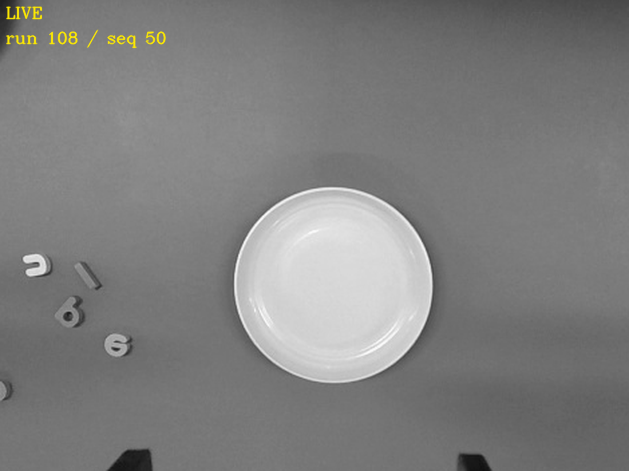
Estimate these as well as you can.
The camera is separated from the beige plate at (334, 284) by 54 centimetres.
